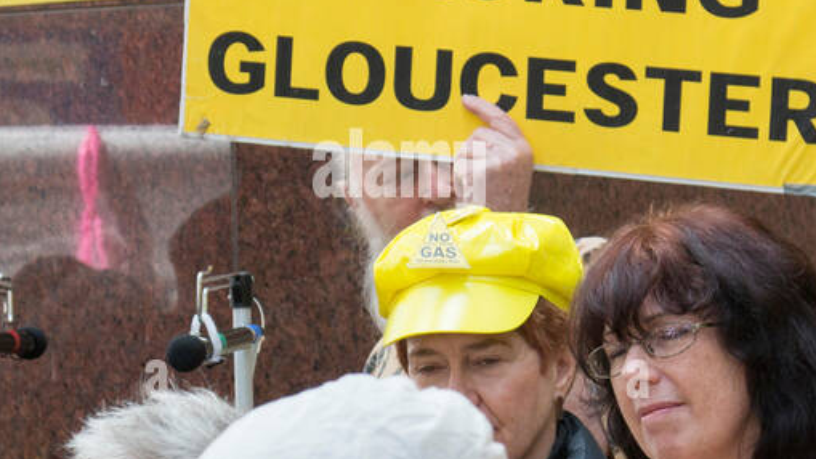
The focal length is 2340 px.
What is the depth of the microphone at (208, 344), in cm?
456.2
